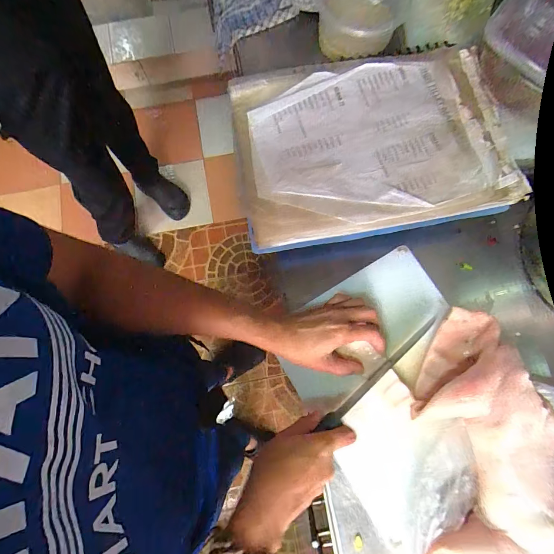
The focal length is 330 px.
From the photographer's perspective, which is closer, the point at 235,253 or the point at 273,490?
the point at 273,490

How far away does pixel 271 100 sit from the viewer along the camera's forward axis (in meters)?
0.430

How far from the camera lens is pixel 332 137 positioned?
0.414m

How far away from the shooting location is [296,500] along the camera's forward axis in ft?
0.946

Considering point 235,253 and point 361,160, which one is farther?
point 235,253

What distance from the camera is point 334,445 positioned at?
323 mm

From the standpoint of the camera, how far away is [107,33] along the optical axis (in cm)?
127.8

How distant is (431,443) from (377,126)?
37.7cm

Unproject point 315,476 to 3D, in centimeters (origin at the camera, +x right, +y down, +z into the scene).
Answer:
(3.5, 18.1, 30.0)

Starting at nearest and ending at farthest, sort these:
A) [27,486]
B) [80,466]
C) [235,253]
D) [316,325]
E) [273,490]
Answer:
[27,486] < [80,466] < [273,490] < [316,325] < [235,253]

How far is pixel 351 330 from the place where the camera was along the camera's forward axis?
0.352 metres

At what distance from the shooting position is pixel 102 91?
2.586ft

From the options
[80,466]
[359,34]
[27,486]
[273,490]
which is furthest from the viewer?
[359,34]

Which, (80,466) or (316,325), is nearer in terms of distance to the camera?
(80,466)

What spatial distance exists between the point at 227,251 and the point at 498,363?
106.6 cm

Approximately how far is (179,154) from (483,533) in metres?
1.410

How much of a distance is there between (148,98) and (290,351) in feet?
5.018

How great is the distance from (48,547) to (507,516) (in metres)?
0.384

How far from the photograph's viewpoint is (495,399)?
1.082ft

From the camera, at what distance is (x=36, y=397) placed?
0.161 m

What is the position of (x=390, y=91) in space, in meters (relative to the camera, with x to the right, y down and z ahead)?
(0.144, -0.235, 0.420)

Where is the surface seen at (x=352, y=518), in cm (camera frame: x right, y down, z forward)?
(8.4, 27.0, 37.1)

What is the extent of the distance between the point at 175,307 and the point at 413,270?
0.289 m
